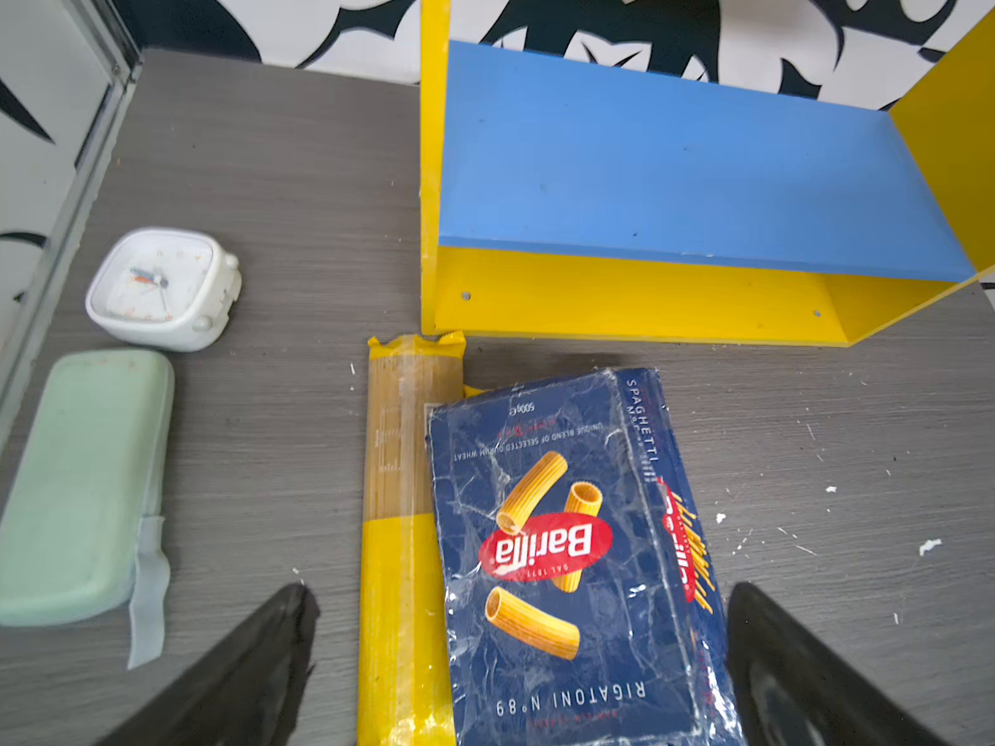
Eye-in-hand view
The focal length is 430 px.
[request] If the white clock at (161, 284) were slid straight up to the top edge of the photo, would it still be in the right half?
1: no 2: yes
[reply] 1
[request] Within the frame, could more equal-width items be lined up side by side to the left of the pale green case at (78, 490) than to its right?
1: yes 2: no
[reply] 2
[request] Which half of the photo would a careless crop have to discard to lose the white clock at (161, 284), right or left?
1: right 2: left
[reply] 2
